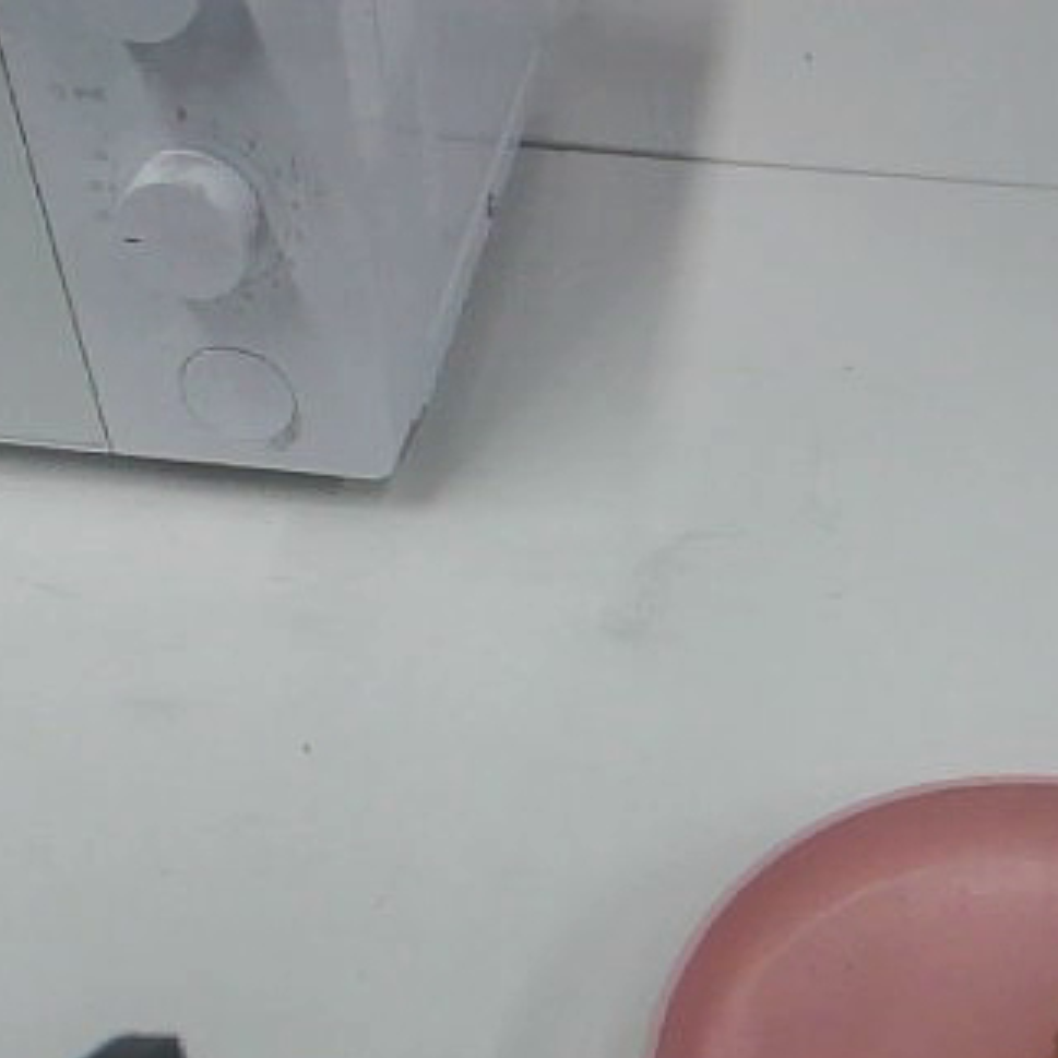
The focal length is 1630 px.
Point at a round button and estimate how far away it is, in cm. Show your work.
Pixel: (240, 394)
Endpoints: (181, 396), (293, 396)
Span in pixels = 293 - 181 = 112 px
Actual span ≈ 3.6 cm
Depth = focal length * actual span / span in pixels = 1630 * 3.6 / 112 = 52.4 cm
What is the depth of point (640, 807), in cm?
45.8
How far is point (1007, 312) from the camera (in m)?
0.63
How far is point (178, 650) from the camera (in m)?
0.50
